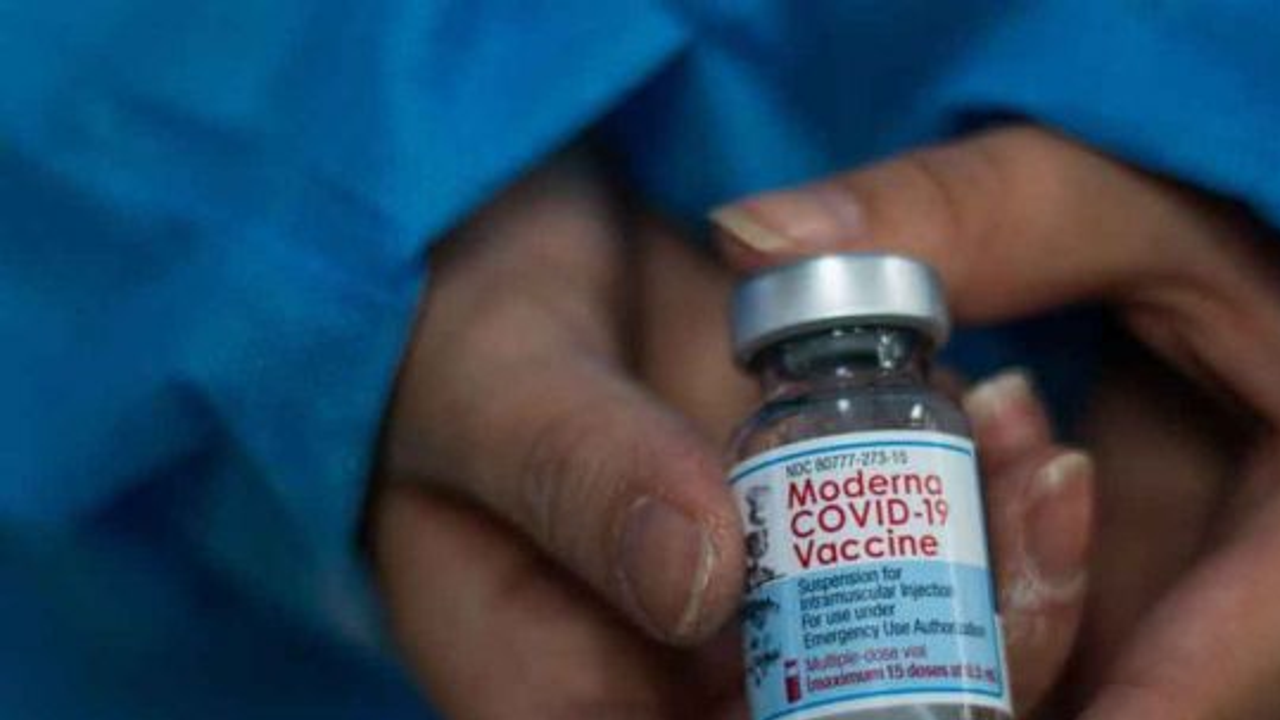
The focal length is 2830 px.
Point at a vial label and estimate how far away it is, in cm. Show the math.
Location: (867, 578)
Edges: (856, 433), (875, 706)
Span in pixels = sqrt((875 - 856)**2 + (706 - 433)**2) = 274 px
Actual span ~ 2.5 cm
Depth = focal length * actual span / span in pixels = 2830 * 2.5 / 274 = 25.8 cm
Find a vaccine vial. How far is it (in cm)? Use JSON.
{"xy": [863, 535], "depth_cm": 25.9}
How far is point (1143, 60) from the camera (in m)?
0.302
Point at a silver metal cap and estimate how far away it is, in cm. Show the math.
Location: (837, 298)
Edges: (734, 310), (939, 288)
Span in pixels = sqrt((939 - 734)**2 + (310 - 288)**2) = 206 px
Actual span ~ 2.0 cm
Depth = focal length * actual span / span in pixels = 2830 * 2.0 / 206 = 27.5 cm
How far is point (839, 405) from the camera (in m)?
0.273
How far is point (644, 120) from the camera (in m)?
0.332
